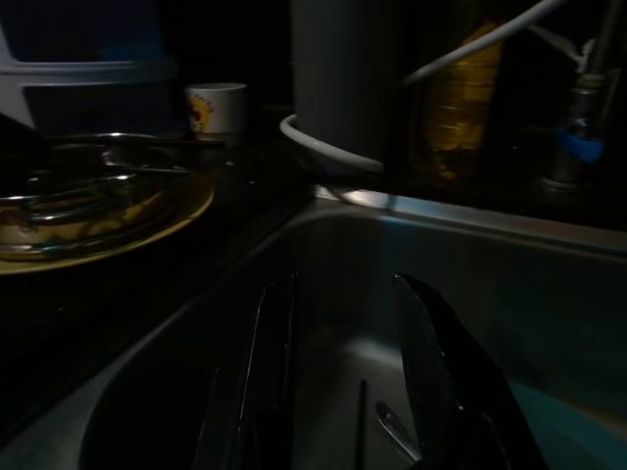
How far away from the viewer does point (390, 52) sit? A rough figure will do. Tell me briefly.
Point (390, 52) appears at a camera distance of 0.40 m.
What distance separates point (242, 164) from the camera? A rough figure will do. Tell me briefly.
Measured from the camera, point (242, 164) is 0.48 m away.
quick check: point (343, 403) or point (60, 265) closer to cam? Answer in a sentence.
Comparing point (343, 403) with point (60, 265), the nearer to the camera is point (60, 265).
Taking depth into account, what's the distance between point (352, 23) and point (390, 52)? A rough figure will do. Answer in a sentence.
The actual distance between point (352, 23) and point (390, 52) is close to 0.05 m.
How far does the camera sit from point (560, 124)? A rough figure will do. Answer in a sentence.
The distance between the camera and point (560, 124) comes out to 0.38 m.
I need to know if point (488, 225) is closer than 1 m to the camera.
Yep
